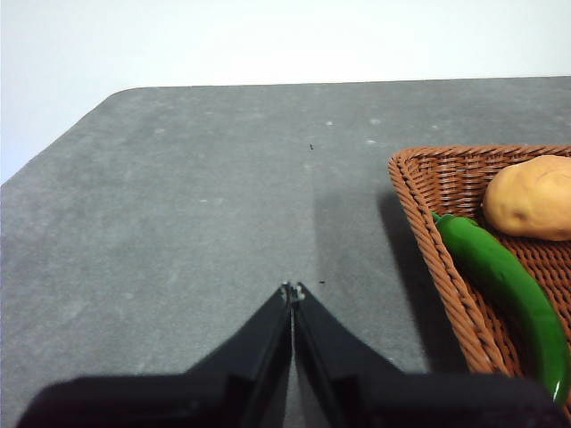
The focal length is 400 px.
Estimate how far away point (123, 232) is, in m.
0.367
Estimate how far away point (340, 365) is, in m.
0.081
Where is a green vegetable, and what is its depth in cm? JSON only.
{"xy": [508, 285], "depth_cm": 24.3}
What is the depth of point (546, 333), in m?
0.216
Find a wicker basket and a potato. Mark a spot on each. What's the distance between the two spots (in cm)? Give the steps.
Wicker basket: pixel (419, 215), depth ≈ 26.9 cm
Potato: pixel (534, 197), depth ≈ 29.1 cm
Difference in the image plane ≈ 8.9 cm
Depth difference = 29.1 − 26.9 = 2.2 cm
Total distance = √(difference in the image plane² + depth difference²) = √(8.9² + 2.2²) = 9.2 cm
